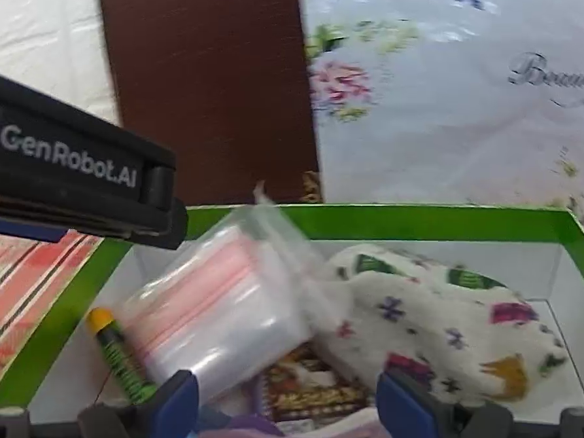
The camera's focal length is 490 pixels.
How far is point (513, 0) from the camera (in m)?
0.294
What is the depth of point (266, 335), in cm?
20.4
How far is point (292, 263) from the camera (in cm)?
22.4
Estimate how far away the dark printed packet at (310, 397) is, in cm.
23.0
